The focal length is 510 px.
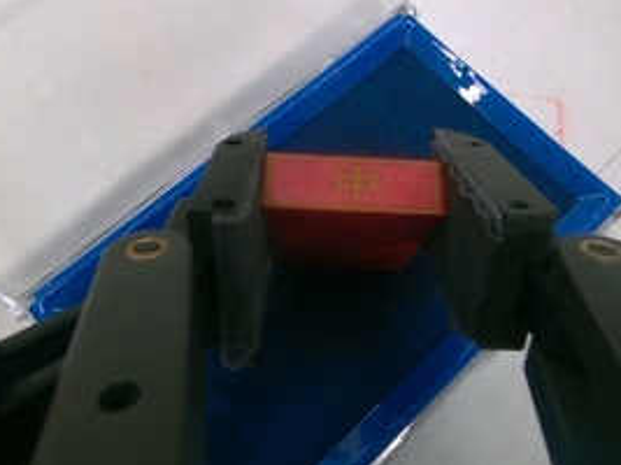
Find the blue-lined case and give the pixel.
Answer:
(529,161)

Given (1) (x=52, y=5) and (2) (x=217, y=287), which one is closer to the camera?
(2) (x=217, y=287)

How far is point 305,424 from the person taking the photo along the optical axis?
0.385 ft

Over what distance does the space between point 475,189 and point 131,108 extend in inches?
4.61

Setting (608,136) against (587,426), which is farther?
(608,136)

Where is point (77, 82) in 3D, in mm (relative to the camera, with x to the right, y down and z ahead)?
(-75, -48, 161)

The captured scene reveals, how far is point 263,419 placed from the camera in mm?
118

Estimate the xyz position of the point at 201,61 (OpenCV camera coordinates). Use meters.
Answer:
(-0.036, -0.056, 0.164)

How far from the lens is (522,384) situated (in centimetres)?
13.4

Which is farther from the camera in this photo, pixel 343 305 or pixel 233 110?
pixel 233 110

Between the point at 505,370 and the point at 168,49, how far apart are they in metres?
0.142

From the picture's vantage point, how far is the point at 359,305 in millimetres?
126

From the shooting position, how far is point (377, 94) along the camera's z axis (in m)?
0.144

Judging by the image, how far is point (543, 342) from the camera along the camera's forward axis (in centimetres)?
7.7

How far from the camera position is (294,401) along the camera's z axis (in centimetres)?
11.9

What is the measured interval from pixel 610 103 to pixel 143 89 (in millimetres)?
150

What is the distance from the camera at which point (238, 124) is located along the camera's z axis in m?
0.157

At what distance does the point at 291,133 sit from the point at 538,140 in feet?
0.223
